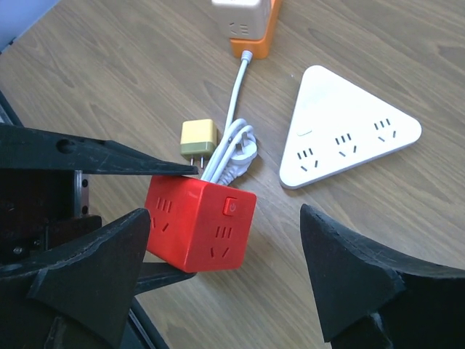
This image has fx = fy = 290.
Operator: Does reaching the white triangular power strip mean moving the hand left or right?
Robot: Right, I think.
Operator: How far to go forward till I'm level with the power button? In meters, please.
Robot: Around 0.030 metres to go.
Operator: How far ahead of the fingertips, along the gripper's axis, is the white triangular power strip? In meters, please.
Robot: 0.148 metres more.
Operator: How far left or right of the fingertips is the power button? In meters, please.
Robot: That's 0.003 metres to the right.
